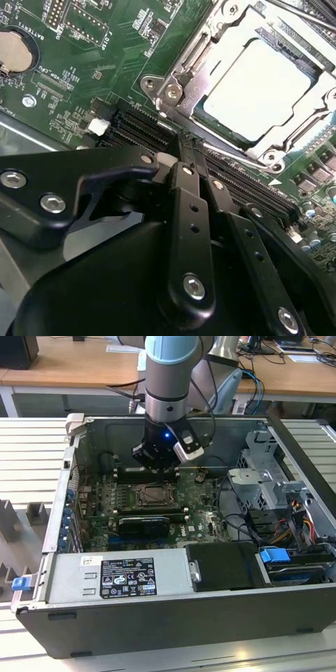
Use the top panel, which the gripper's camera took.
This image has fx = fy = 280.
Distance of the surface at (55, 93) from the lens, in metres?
0.153 m

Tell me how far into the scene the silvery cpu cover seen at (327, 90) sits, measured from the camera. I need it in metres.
0.139 m

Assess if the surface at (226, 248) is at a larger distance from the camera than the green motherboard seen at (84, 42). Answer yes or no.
No

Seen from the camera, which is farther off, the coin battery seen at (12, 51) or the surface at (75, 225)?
The coin battery seen at (12, 51)

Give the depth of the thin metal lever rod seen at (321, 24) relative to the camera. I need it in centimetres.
12.5 cm

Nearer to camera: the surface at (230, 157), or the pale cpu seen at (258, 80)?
The pale cpu seen at (258, 80)

